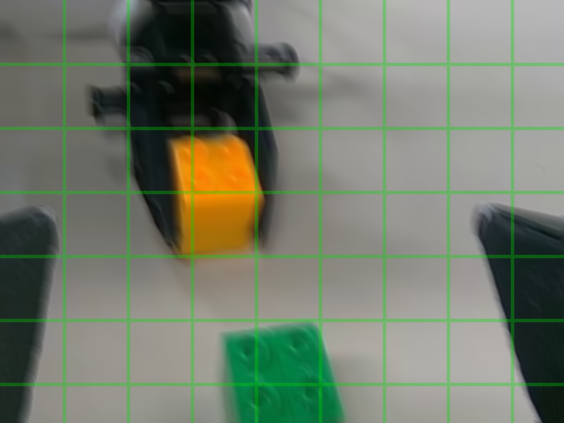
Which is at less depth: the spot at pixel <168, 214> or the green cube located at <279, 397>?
green cube located at <279, 397>

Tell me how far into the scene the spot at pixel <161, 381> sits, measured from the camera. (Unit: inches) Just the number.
8.6

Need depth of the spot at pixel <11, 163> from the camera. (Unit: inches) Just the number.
10.8

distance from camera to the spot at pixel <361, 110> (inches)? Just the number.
12.7

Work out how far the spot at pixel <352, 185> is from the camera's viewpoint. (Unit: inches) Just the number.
11.3

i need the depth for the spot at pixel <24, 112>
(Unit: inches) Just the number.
11.7

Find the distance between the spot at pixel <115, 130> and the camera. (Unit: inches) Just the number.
11.6

